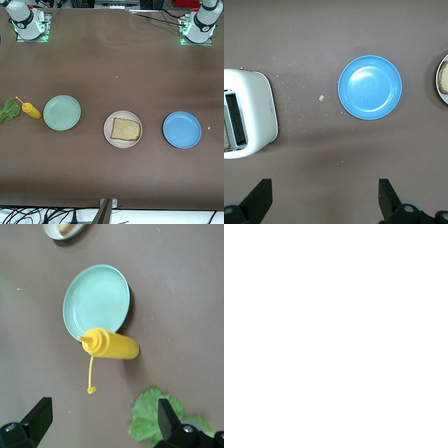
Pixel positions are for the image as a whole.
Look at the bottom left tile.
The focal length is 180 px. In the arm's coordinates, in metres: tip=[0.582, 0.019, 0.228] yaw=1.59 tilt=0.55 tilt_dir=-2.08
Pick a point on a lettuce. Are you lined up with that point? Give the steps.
Lettuce: at (152, 420)
Spot straight below the gripper: (165, 380)
Gap right in the picture ≈ -0.025 m
Gap up in the picture ≈ -0.075 m
Picture right, in the arm's axes = (cos(yaw), sin(yaw)) = (cos(1.59), sin(1.59)) = (-0.019, 1.000)
Picture up, in the arm's axes = (-sin(yaw), cos(yaw)) = (-1.000, -0.019)
Move = gap right * picture right + gap up * picture up = -0.025 * (-0.019, 1.000) + (-0.075) * (-1.000, -0.019) = (0.075, -0.024) m
New position = tip + move = (0.582, 0.019) + (0.075, -0.024) = (0.657, -0.005) m
Distance to move = sqrt(0.075^2 + (-0.024)^2) = 0.079 m
Lined up (within 0.02 m)? 0.079 >= 0.02, so no
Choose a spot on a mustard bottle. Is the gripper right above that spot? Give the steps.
Mustard bottle: at (113, 344)
Spot straight below the gripper: (165, 380)
Gap right in the picture ≈ -0.055 m
Gap up in the picture ≈ 0.066 m
Picture right, in the arm's axes = (cos(yaw), sin(yaw)) = (cos(1.59), sin(1.59)) = (-0.019, 1.000)
Picture up, in the arm's axes = (-sin(yaw), cos(yaw)) = (-1.000, -0.019)
Move = gap right * picture right + gap up * picture up = -0.055 * (-0.019, 1.000) + 0.066 * (-1.000, -0.019) = (-0.065, -0.056) m
New position = tip + move = (0.582, 0.019) + (-0.065, -0.056) = (0.517, -0.037) m
Distance to move = sqrt((-0.065)^2 + (-0.056)^2) = 0.086 m
Lined up (within 0.02 m)? 0.086 >= 0.02, so no
